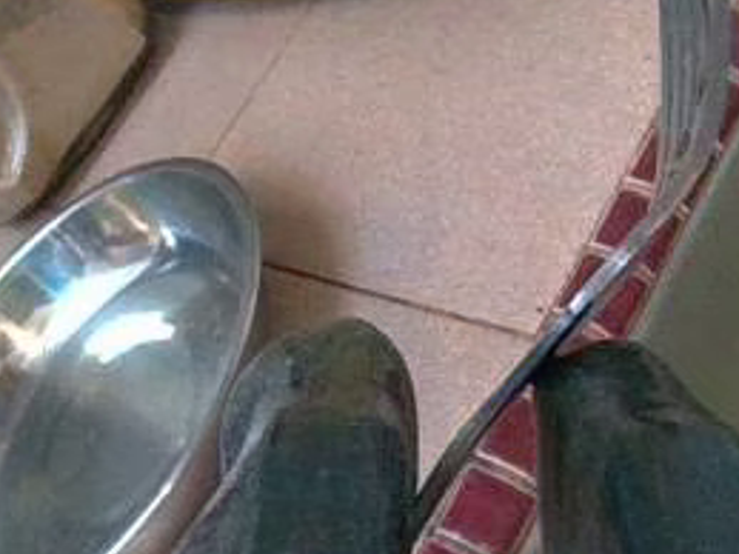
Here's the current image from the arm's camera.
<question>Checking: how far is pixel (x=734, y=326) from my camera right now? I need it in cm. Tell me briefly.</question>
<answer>Relative to the camera, pixel (x=734, y=326) sits at a depth of 29.2 centimeters.</answer>
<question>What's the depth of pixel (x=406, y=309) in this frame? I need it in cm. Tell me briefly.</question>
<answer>From the viewpoint of this photo, pixel (x=406, y=309) is 30.9 centimeters away.</answer>
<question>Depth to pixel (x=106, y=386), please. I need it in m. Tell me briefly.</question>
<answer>The estimated depth of pixel (x=106, y=386) from the camera is 0.377 meters.</answer>
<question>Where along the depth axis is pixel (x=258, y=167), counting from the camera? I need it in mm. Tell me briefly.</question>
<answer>The distance from the camera to pixel (x=258, y=167) is 390 millimeters.</answer>
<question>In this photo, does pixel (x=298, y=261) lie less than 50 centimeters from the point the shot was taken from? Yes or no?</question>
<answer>Yes</answer>
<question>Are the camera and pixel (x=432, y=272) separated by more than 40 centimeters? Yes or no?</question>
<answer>No</answer>
